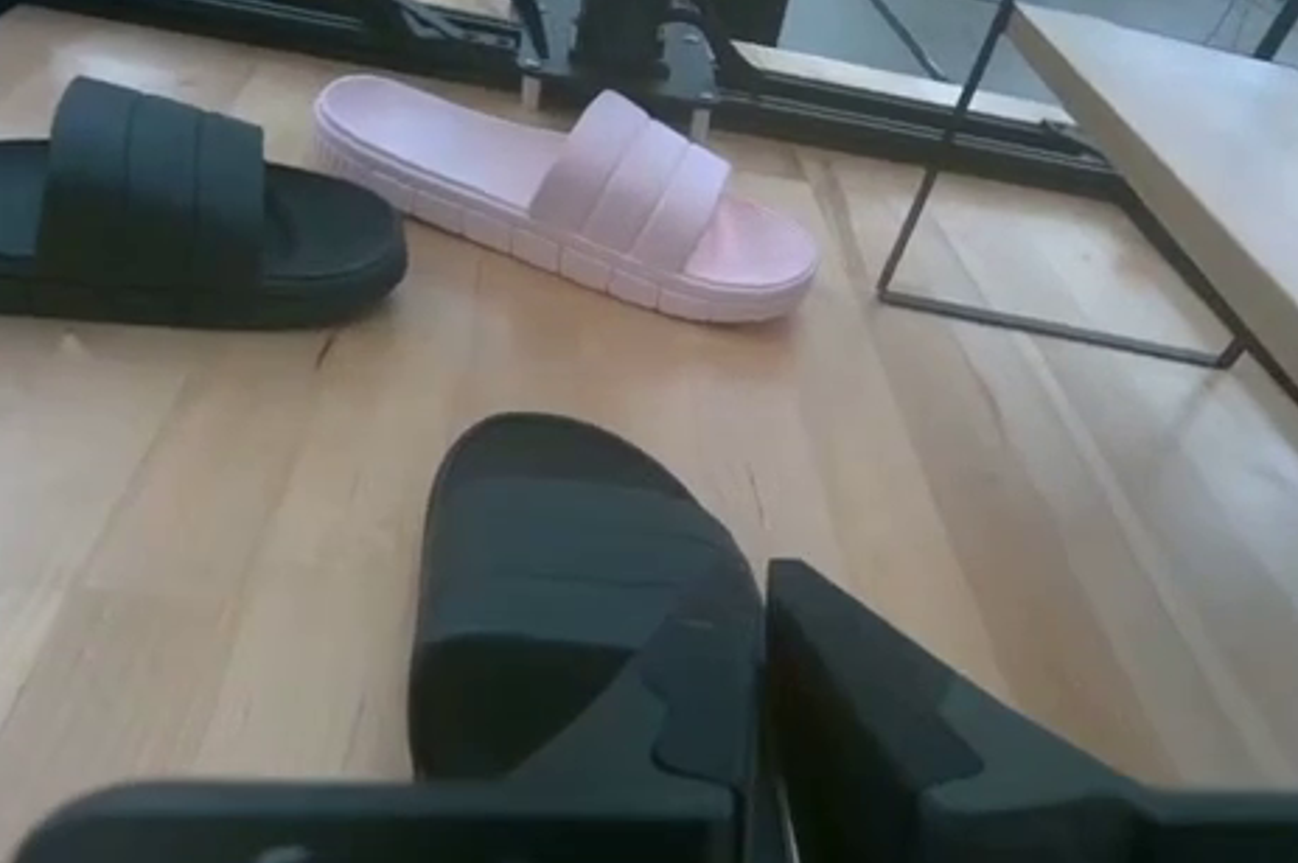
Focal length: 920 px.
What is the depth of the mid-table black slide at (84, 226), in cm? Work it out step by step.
True size ≈ 8.5 cm
Opposite edges: (79, 316), (94, 81)
Apparent size = √((94 - 79)² + (316 - 81)²) = 235 px
Depth = focal length · true size / apparent size = 920 · 8.5 / 235 = 33.3 cm
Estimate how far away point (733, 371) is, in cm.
39.3
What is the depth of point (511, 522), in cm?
22.9
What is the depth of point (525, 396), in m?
0.352
